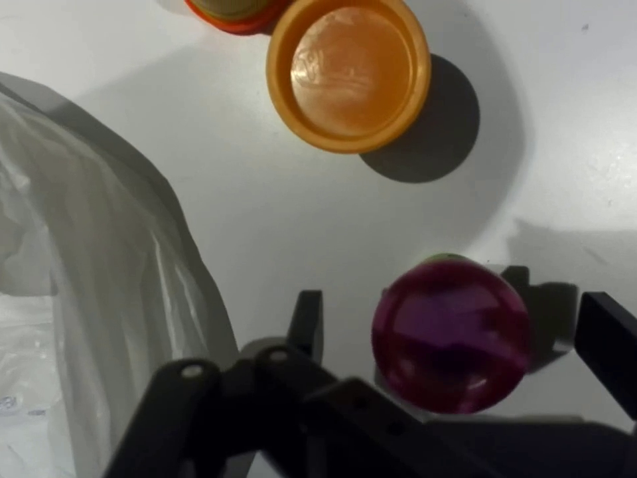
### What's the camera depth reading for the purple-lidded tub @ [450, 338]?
roughly 6.3 inches

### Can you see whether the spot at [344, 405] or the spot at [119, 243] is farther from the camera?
the spot at [119, 243]

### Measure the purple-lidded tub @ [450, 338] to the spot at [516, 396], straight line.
roughly 3.0 inches

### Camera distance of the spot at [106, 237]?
roughly 8.1 inches

